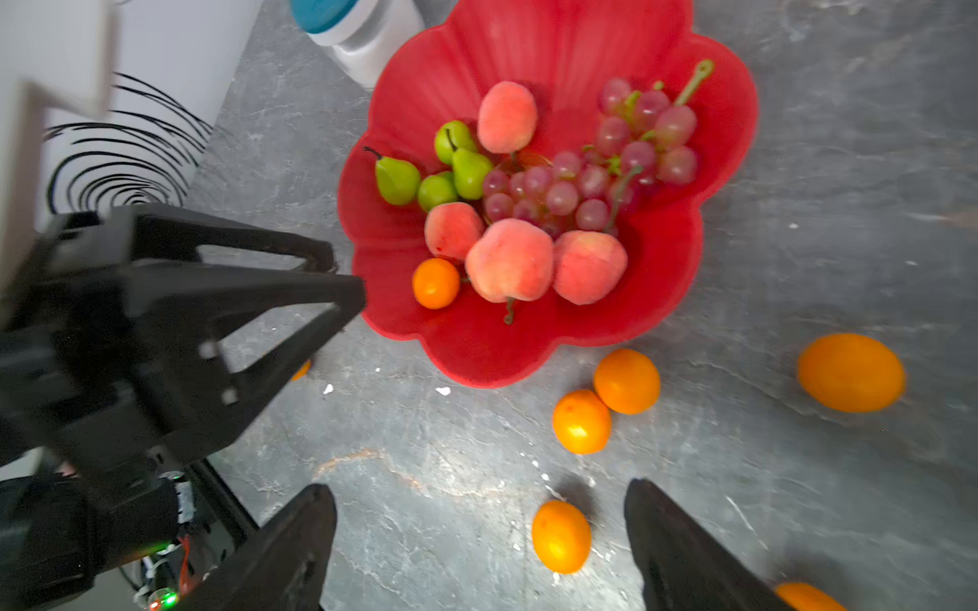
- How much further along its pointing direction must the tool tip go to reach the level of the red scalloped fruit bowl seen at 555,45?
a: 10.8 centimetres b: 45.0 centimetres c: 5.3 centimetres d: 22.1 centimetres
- d
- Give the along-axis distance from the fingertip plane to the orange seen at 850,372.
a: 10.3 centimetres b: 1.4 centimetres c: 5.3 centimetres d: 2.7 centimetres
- c
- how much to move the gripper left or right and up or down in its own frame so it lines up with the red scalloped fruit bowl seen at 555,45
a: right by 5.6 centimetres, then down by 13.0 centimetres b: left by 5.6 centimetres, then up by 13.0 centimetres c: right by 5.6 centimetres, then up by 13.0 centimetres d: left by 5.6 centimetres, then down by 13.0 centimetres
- c
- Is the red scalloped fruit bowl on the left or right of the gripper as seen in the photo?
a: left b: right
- b
